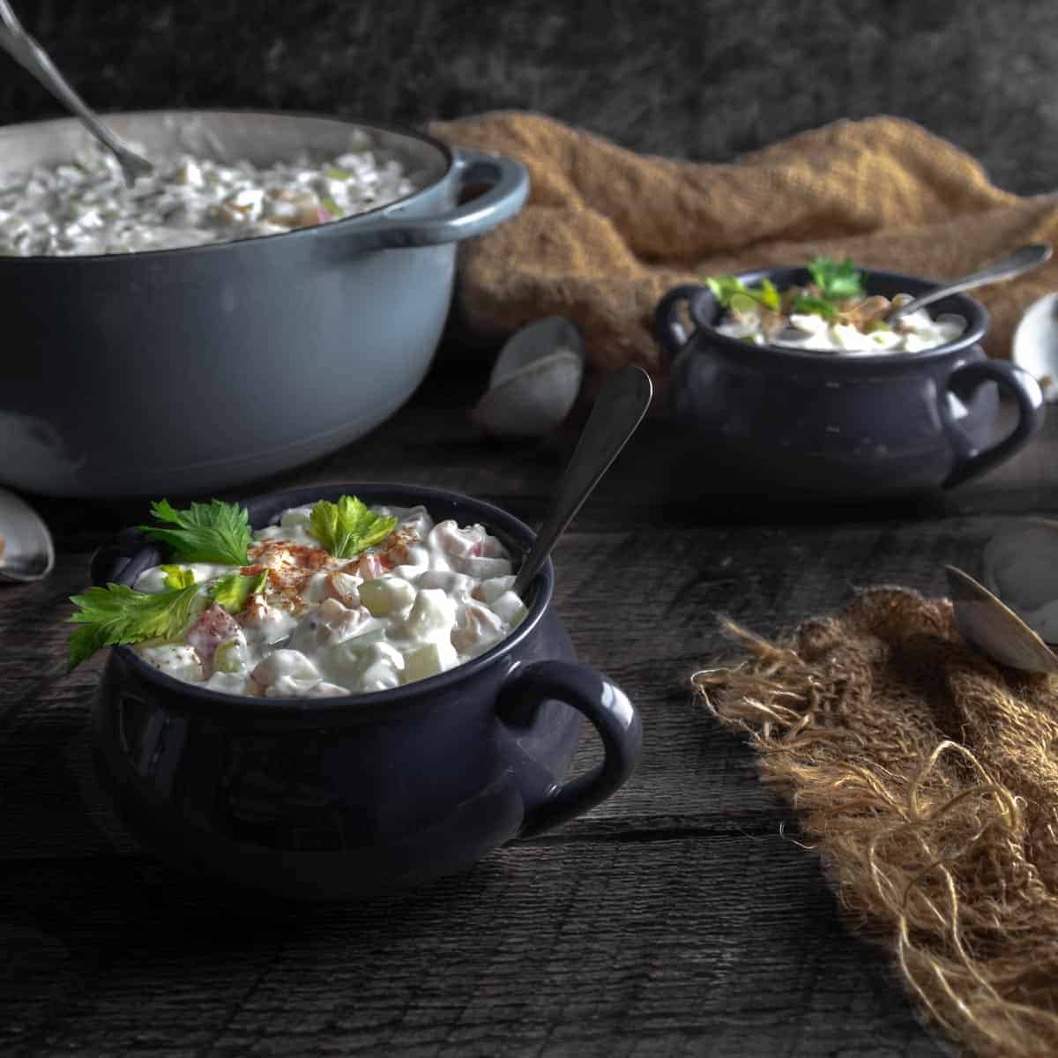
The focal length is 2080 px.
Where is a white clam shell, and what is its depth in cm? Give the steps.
Pixel: (533, 380)
Edges: (496, 435), (571, 323)
Size in pixels = sqrt((571 - 496)^2 + (435 - 323)^2) = 135 px
True size: about 5.4 cm
Distance from the camera = focal length * true size / size in pixels = 2080 * 5.4 / 135 = 83.2 cm
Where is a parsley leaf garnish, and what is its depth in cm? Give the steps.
Pixel: (127, 617)
Edges: (70, 634), (199, 599)
Size in pixels = sqrt((199 - 70)^2 + (634 - 599)^2) = 134 px
True size: about 3.5 cm
Distance from the camera = focal length * true size / size in pixels = 2080 * 3.5 / 134 = 54.3 cm
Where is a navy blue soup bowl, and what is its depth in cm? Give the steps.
Pixel: (359, 746)
Edges: (100, 771), (638, 720)
Size in pixels = sqrt((638 - 100)^2 + (771 - 720)^2) = 540 px
True size: about 13.8 cm
Distance from the camera = focal length * true size / size in pixels = 2080 * 13.8 / 540 = 53.2 cm
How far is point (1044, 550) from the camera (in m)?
0.68
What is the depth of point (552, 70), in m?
0.99
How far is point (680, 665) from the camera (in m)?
0.67
